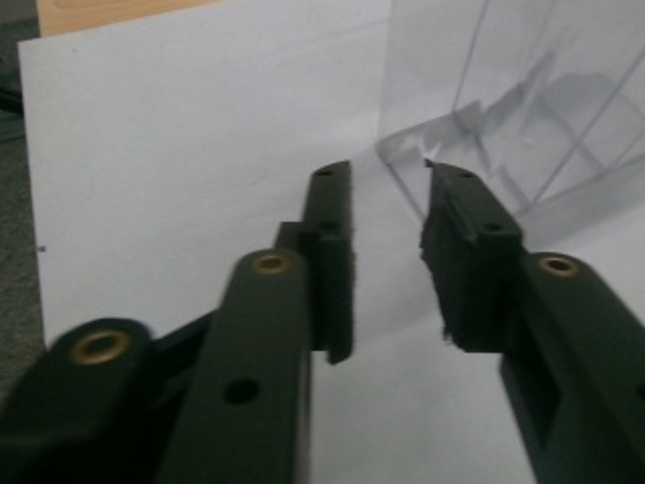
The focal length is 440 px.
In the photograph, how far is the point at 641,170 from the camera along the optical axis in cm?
18.2

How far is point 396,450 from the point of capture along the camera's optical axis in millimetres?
133

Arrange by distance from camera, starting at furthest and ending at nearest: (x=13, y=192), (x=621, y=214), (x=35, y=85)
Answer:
(x=13, y=192), (x=35, y=85), (x=621, y=214)

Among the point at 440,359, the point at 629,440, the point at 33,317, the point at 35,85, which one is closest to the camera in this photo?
the point at 629,440

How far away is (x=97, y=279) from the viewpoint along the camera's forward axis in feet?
0.546

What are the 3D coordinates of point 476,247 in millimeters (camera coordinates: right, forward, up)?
(30, 82, -1)

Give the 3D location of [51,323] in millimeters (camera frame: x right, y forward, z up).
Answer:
(-93, 159, -28)

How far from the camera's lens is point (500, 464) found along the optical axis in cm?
12.9

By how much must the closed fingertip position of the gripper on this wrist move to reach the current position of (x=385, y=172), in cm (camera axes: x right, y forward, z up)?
(1.3, 7.8, 2.5)

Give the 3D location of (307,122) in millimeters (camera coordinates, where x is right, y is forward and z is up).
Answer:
(-6, 200, 55)

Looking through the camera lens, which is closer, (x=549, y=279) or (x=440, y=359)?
(x=549, y=279)

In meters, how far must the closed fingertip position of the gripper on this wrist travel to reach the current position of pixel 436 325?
0.062

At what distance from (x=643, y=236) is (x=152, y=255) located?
0.636 feet

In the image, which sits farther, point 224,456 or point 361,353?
point 361,353

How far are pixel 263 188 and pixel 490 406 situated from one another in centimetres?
11.8

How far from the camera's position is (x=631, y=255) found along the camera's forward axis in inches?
6.37

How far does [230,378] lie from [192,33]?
22.2 centimetres

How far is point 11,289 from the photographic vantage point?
0.872 meters

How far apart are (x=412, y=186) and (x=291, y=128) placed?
0.202 ft

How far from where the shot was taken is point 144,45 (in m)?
0.228

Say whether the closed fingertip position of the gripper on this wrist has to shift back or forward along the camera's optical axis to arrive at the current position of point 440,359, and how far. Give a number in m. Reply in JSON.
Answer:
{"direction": "forward", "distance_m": 0.039}

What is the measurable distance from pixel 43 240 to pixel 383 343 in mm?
135

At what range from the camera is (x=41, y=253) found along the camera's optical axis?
0.173 m

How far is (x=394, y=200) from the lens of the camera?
17.8cm

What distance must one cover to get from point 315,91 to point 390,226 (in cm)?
8.1

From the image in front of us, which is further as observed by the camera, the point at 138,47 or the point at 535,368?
the point at 138,47

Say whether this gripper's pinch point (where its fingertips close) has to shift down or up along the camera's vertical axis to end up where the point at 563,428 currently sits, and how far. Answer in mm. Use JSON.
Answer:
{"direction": "down", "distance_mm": 32}
